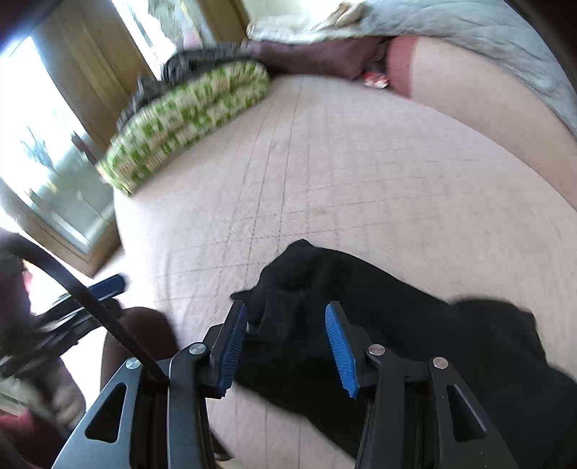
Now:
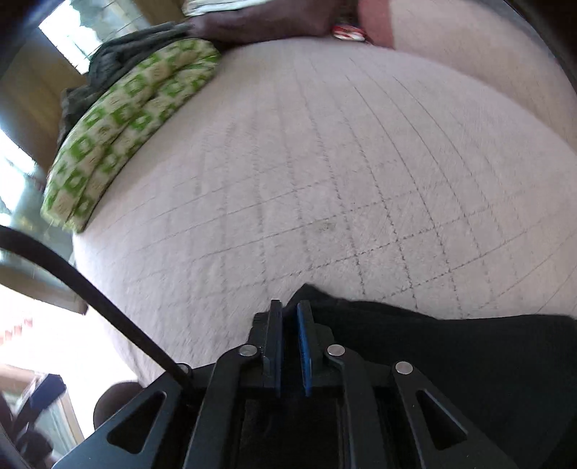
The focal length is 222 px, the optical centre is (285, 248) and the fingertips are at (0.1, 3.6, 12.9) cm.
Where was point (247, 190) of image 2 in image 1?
[276, 186]
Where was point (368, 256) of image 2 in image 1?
[344, 232]
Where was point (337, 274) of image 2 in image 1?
[322, 236]
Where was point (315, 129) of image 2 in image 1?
[329, 154]
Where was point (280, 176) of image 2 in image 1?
[299, 181]
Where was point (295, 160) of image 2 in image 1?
[311, 172]
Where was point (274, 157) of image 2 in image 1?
[298, 168]
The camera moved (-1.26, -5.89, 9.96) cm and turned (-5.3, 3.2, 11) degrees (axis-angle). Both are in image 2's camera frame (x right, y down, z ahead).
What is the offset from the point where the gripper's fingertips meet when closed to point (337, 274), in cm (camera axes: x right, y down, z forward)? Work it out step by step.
In image 1: (322, 236)
Lens distortion: small
With the camera's turn undone = (322, 236) rotated by (5.3, -3.2, -11) degrees = (305, 210)
Shift in y = 210 - 274 = -64 px
Pixels from centre = 210 - 248 = -38 px
Depth = (focal length * move down - pixels from centre * move ahead) / shift = (222 * (-5.89) - (-38) * 9.96) / (-64) = (-1307.58 - (-378.48)) / (-64) = -929.1 / (-64) = 14.5 cm
Right of the camera = (x - centre x) * depth / focal length = (337 - 285) * 14.5 / 222 = 3.4 cm
Down from the camera = (y - centre y) * depth / focal length = (274 - 248) * 14.5 / 222 = 1.7 cm
From the fingertips = (right, down, depth) - fingertips = (3.4, 1.7, 14.5) - (0.1, 3.6, 12.9) = (3.3, -1.9, 1.6) cm
Would closing now pinch that exact spot? no
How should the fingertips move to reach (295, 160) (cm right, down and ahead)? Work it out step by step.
In image 1: (311, 172)
Lens distortion: small
With the camera's turn undone = (311, 172) rotated by (5.3, -3.2, -11) degrees = (282, 146)
Shift in y = 146 - 160 = -14 px
Pixels from centre = 146 - 248 = -102 px
Depth = (focal length * move down - pixels from centre * move ahead) / shift = (222 * (-5.89) - (-102) * 9.96) / (-14) = (-1307.58 - (-1015.92)) / (-14) = -291.66 / (-14) = 20.8 cm
Right of the camera: about 1.0 cm
Down from the camera: about -8.7 cm
From the fingertips = (right, down, depth) - fingertips = (1.0, -8.7, 20.8) - (0.1, 3.6, 12.9) = (0.9, -12.3, 7.9) cm
Would closing now pinch that exact spot? no
